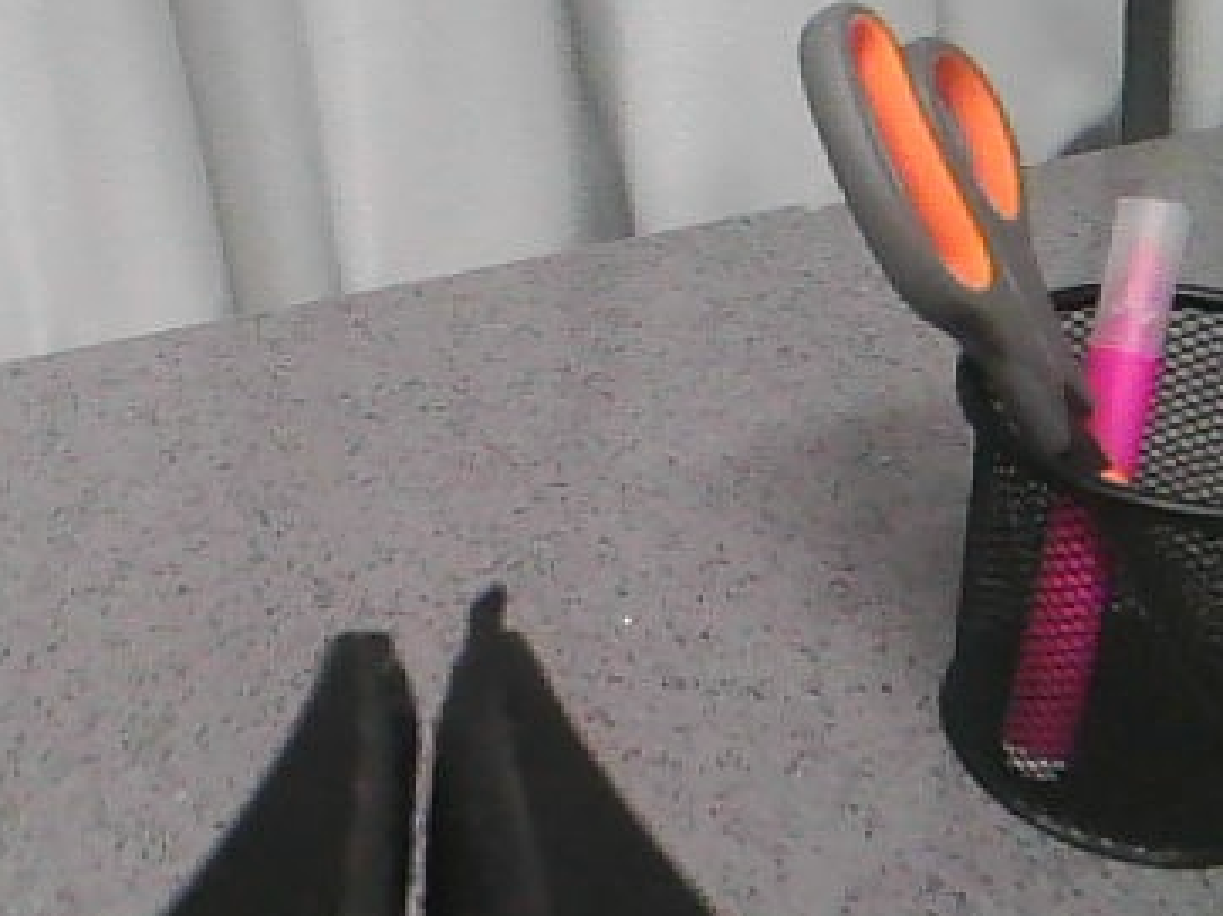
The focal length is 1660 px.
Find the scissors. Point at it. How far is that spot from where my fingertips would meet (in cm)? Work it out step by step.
Where the fingertips would meet: pixel (422, 751), depth ≈ 11.6 cm
Scissors: pixel (910, 116), depth ≈ 35.2 cm
Ahead = object depth − fingertip depth = 35.2 − 11.6 = 23.6 cm
Right of the fingertips ≈ 10.2 cm
Down from the fingertips ≈ -6.7 cm
Straight-line distance = √(ahead² + right² + down²) = √(23.6² + 10.2² + (-6.7)²) = 26.6 cm
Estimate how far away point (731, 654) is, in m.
0.425
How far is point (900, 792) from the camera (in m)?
0.382
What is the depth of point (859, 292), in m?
0.583
